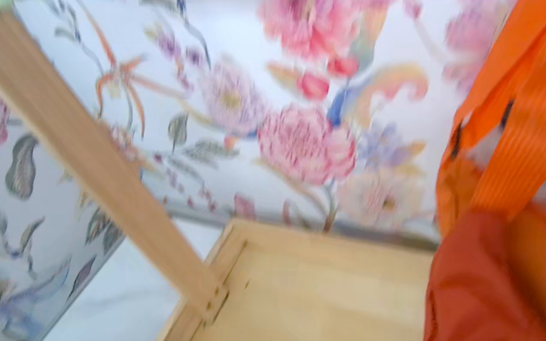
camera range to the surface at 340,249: 56.3cm
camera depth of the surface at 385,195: 54.4cm
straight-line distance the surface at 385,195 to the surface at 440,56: 21.8cm
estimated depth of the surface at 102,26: 58.5cm
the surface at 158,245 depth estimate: 50.0cm
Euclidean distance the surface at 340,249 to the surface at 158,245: 23.8cm
